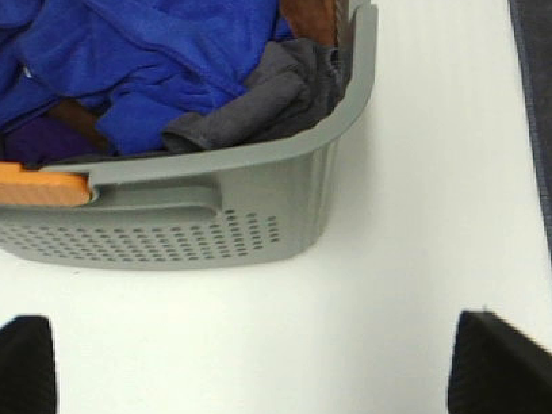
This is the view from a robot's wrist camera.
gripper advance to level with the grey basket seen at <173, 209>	19.6 cm
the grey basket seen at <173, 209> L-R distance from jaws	left: 3.5 cm
